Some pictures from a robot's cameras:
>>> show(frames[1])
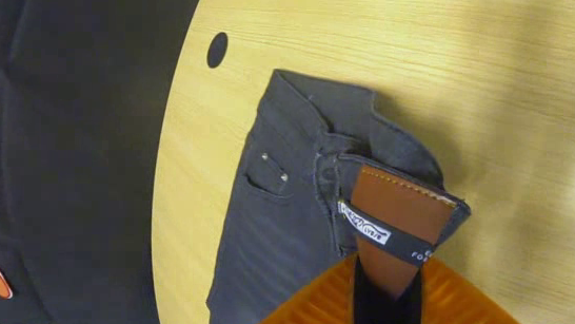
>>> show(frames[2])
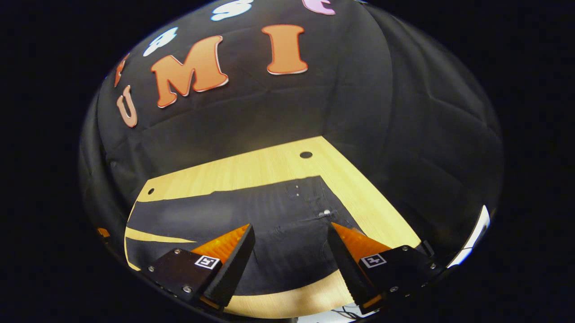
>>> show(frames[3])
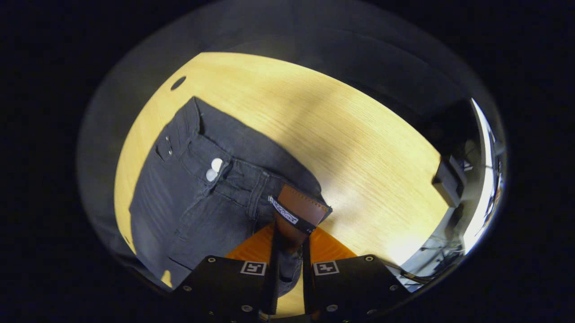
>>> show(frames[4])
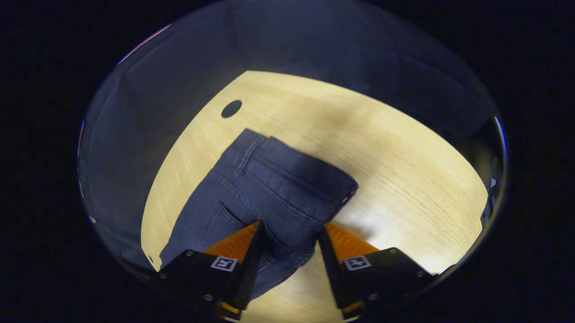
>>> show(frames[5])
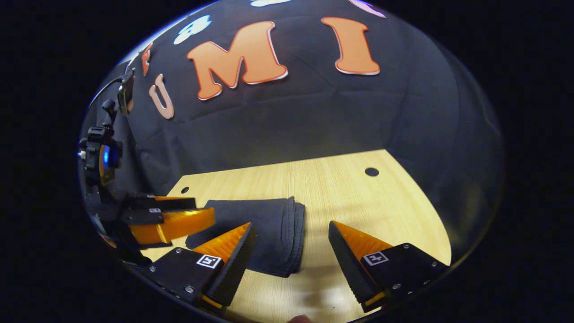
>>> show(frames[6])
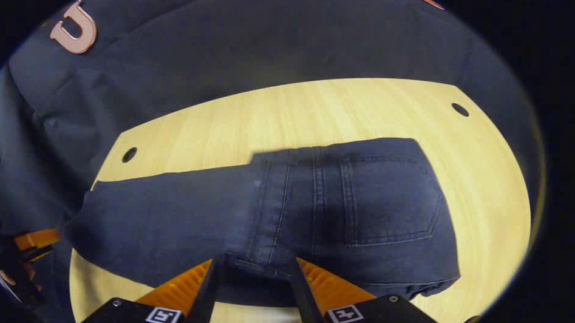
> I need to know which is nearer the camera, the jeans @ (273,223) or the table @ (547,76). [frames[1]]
The table is nearer.
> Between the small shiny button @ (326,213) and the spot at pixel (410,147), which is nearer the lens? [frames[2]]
The small shiny button @ (326,213) sits closer.
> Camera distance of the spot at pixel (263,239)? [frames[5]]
About 29.7 centimeters from the camera.
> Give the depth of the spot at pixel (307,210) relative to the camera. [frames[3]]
Estimated at 10.5 centimeters.
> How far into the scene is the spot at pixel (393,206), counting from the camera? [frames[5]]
It's about 31.2 centimeters away.
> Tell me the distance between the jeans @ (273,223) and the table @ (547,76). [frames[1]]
Around 26.5 centimeters, point to point.
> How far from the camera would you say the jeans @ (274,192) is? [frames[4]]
The jeans @ (274,192) sits about 15.7 centimeters away.
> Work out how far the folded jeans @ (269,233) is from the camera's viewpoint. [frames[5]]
Approximately 30.9 centimeters.
